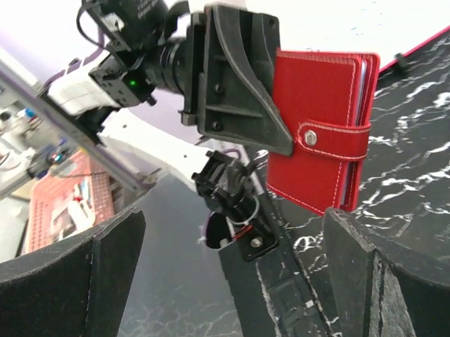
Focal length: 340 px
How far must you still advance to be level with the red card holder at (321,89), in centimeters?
9.4 cm
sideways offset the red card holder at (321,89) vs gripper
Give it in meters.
right: 0.054 m
